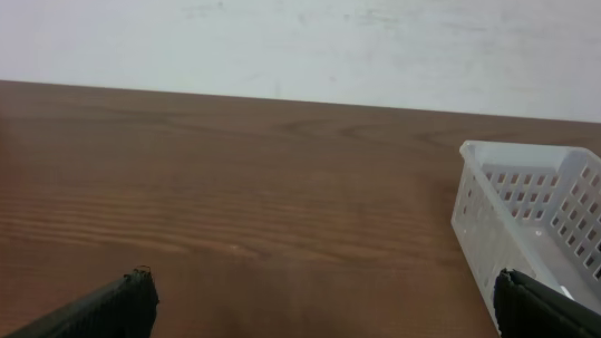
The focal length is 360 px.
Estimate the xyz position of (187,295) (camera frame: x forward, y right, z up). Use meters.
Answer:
(0.288, -0.087, -0.098)

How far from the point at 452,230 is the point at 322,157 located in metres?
0.18

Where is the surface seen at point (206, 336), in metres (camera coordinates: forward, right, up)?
(0.260, -0.065, -0.118)

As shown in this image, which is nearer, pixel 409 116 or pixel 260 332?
pixel 260 332

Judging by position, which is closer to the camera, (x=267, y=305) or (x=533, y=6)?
(x=267, y=305)

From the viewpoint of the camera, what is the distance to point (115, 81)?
0.61 m

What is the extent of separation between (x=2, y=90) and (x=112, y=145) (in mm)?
277

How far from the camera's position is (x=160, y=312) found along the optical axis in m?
0.27

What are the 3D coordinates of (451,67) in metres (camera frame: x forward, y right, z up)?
(0.549, 0.236, 0.159)

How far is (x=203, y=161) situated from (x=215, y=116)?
123 millimetres

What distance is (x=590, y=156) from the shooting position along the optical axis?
311 millimetres

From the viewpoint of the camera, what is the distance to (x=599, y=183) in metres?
0.30

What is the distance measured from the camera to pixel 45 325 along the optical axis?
0.218 ft

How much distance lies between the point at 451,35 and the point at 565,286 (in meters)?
0.37

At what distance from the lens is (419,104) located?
1.928 feet

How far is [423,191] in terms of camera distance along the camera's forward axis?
41.2cm

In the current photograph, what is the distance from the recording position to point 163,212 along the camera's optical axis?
366 mm

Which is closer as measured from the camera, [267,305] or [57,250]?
[267,305]

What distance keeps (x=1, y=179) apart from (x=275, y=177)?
0.953 feet

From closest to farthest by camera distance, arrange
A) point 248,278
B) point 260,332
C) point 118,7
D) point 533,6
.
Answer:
point 260,332, point 248,278, point 533,6, point 118,7

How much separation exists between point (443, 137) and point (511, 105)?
6.38 inches

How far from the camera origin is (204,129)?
1.672 feet

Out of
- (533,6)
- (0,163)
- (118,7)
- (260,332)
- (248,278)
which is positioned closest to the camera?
(260,332)
